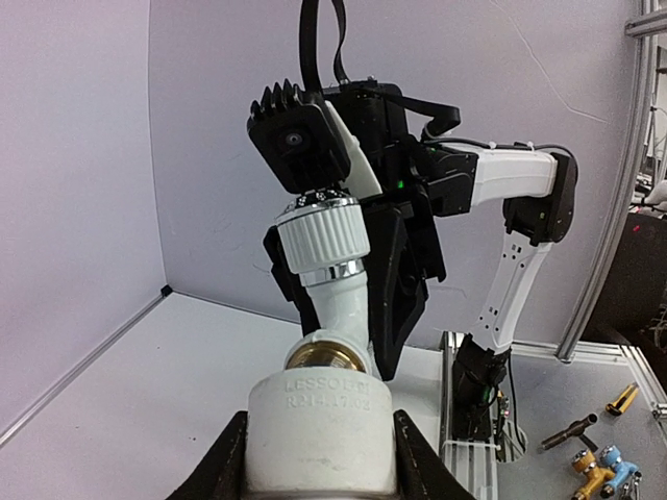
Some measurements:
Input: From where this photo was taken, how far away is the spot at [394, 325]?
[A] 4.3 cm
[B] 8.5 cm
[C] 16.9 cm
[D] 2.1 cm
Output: [C]
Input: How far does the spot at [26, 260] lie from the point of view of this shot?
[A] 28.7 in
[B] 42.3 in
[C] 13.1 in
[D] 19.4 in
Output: [D]
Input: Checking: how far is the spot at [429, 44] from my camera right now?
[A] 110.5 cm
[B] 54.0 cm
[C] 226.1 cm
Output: [B]
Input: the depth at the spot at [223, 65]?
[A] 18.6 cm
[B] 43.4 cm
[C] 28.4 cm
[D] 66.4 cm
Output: [D]
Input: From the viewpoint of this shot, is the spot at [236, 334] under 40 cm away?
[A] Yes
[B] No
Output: [B]
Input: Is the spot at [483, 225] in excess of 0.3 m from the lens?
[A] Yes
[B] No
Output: [A]
